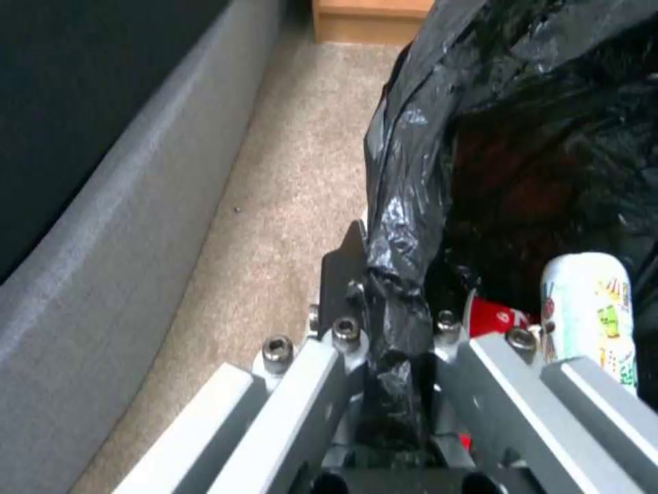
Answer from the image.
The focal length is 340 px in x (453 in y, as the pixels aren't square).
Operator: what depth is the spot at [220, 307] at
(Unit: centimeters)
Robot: Roughly 47.5 centimeters.
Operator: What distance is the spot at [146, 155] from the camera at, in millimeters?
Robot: Roughly 380 millimeters from the viewpoint.
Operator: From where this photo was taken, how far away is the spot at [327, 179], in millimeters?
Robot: Estimated at 581 millimeters.
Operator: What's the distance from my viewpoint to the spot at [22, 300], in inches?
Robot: That's 11.2 inches.
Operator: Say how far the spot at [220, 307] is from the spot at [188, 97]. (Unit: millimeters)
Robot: Close to 218 millimeters.
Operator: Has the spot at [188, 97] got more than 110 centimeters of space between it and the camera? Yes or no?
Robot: No
